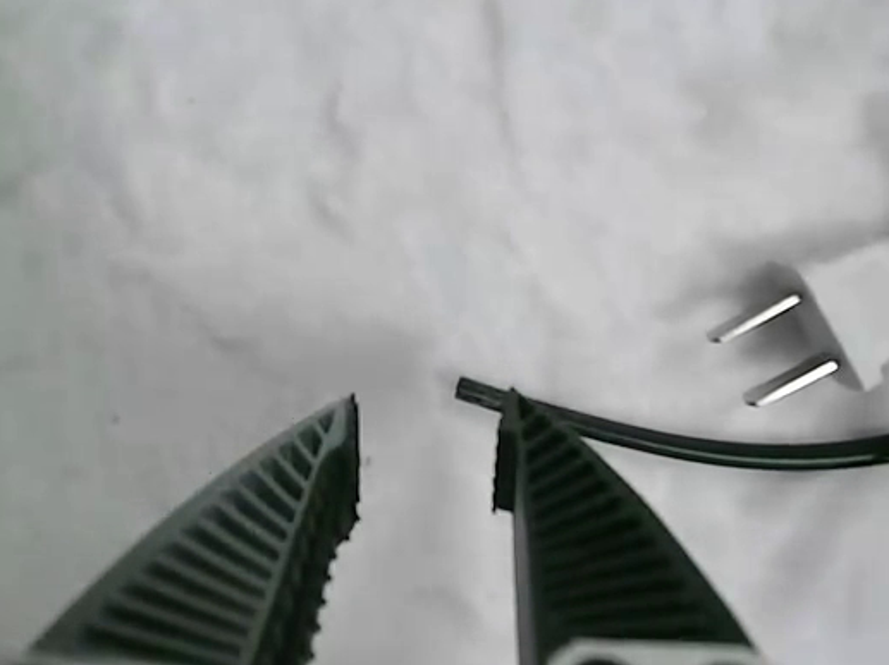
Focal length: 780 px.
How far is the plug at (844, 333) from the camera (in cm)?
10.6
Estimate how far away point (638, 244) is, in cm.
12.4
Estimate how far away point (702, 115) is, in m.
0.12
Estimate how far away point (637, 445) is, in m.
0.13
